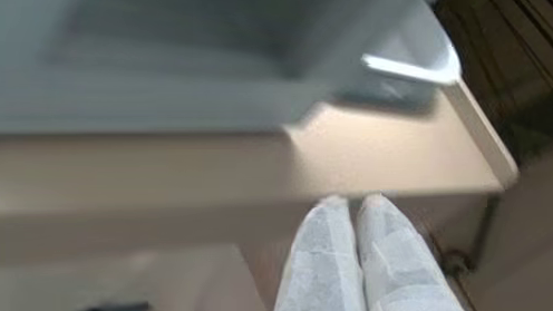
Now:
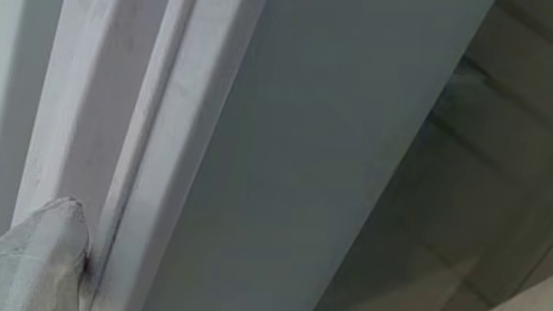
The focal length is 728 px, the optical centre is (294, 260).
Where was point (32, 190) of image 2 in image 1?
out of view
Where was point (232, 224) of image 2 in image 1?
out of view
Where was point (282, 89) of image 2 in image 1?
out of view
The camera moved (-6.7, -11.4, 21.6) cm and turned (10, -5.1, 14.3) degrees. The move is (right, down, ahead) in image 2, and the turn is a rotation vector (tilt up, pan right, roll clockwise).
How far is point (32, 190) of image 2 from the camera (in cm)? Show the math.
In image 1: out of view, so can't triangulate
Estimated depth ≈ 18.8 cm
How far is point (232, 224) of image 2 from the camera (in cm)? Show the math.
In image 1: out of view, so can't triangulate
Estimated depth ≈ 18.3 cm
